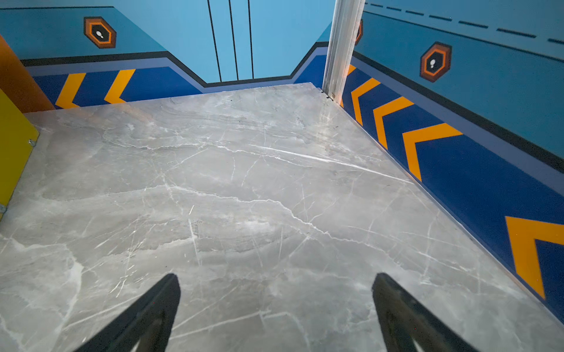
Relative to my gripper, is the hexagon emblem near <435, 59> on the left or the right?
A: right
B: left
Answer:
A
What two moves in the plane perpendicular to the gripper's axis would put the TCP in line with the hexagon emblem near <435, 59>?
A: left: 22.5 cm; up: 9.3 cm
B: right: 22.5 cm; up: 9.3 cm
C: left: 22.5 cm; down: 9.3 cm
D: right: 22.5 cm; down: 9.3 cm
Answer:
B
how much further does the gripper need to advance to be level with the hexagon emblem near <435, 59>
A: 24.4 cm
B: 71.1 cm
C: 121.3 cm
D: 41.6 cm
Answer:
A
